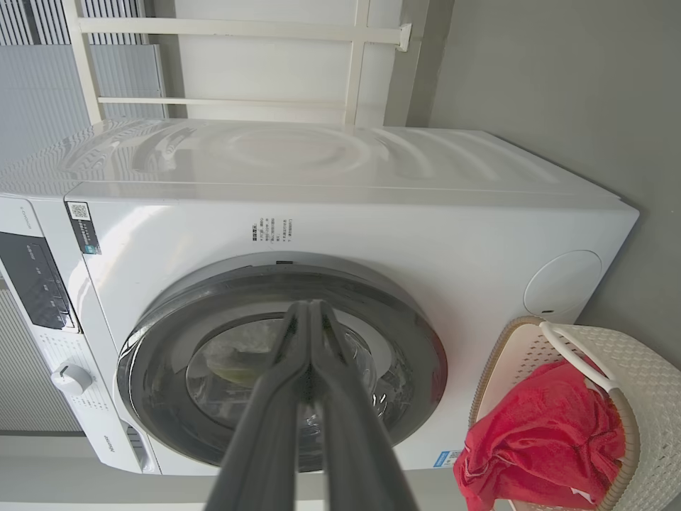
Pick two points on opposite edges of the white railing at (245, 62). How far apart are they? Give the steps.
Actual size ≈ 70.4 cm
Endpoints: (76, 62), (362, 62)
Size in pixels = 362 − 76 = 286 px
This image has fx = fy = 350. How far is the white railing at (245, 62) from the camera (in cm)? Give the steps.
Depth = focal length × actual size / size in pixels = 350 × 70.4 / 286 = 86.2 cm
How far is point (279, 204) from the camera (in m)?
0.360
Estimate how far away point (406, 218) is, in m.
0.374
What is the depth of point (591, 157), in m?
0.466
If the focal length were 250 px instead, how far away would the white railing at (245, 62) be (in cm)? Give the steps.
Depth = focal length × actual size / size in pixels = 250 × 70.4 / 286 = 61.5 cm
